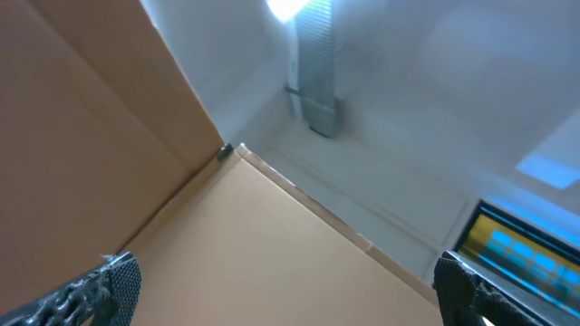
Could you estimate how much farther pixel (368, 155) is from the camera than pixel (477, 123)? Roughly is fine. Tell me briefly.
Around 0.8 metres, I think.
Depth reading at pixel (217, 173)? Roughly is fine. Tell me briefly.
0.9 metres from the camera.
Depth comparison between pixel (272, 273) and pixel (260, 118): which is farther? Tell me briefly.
Pixel (260, 118).
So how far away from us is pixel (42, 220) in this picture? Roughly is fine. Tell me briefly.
I'd say 0.6 metres.
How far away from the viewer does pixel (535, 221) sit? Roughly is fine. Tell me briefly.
Its depth is about 2.2 metres.
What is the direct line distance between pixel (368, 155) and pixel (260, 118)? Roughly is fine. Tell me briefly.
~1.1 metres
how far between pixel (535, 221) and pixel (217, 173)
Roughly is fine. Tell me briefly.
About 2.5 metres apart.
